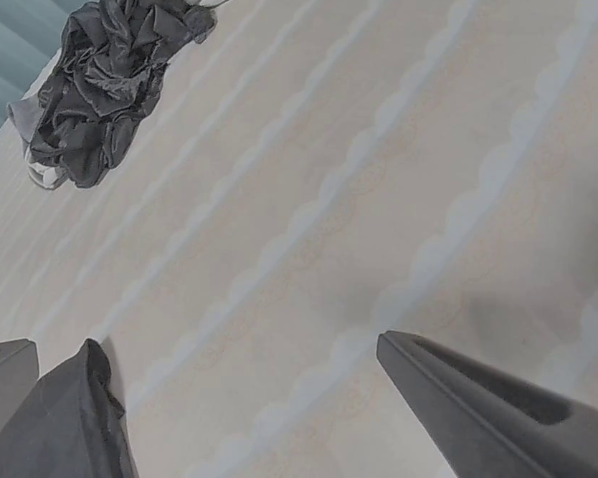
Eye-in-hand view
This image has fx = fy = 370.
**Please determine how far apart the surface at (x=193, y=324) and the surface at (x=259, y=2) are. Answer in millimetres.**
Somewhere around 343 mm.

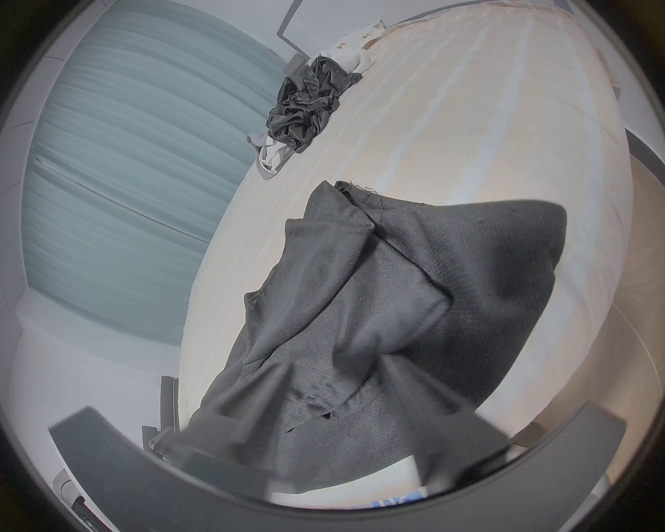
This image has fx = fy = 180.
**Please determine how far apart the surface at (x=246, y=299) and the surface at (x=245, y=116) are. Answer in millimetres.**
Somewhere around 1606 mm.

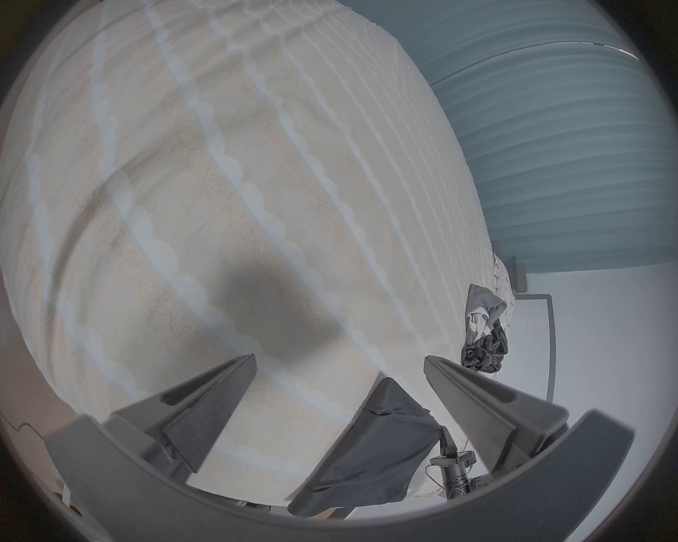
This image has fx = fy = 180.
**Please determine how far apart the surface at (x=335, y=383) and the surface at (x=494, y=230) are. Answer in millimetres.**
Somewhere around 1748 mm.

